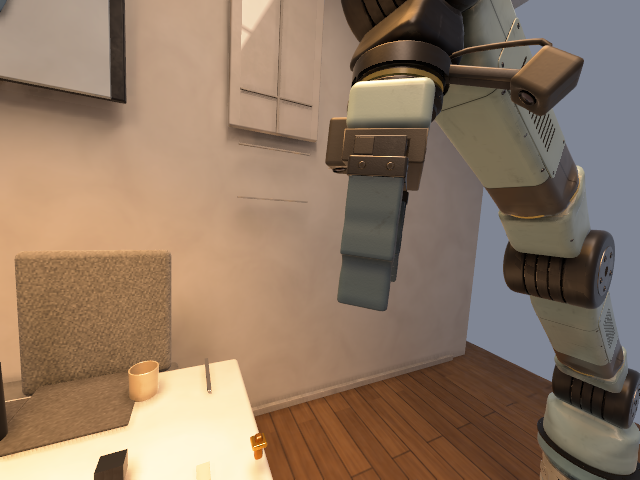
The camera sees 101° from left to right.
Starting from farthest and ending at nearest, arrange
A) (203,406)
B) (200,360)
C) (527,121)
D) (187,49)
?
(200,360)
(187,49)
(203,406)
(527,121)

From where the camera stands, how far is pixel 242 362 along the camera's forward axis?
5.693 ft

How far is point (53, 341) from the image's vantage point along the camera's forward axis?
0.90 metres

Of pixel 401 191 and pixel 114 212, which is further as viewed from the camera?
pixel 114 212

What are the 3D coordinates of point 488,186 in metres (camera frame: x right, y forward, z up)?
(0.207, 0.325, 0.066)

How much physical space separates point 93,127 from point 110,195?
0.33 meters

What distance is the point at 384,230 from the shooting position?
14.1 centimetres

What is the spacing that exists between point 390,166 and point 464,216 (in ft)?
9.03

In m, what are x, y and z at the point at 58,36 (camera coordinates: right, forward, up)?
(-1.081, 1.091, 0.841)

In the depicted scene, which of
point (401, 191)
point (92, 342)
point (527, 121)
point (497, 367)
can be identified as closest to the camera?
point (401, 191)

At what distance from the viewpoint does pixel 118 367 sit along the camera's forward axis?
3.241 ft

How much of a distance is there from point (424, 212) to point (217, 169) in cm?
169.6

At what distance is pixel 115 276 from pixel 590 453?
1.44m

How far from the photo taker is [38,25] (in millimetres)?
1062

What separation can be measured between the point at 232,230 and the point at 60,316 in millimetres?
858

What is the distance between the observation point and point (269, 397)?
6.063ft

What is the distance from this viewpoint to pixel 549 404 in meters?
0.69

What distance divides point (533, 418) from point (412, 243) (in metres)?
1.51

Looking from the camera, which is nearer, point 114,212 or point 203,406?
point 203,406

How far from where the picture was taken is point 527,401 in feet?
6.84

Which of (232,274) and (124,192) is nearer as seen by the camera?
(124,192)

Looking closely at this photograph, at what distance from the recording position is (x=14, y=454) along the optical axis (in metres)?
0.66

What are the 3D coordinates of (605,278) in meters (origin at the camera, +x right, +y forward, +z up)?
(0.402, 0.372, -0.054)
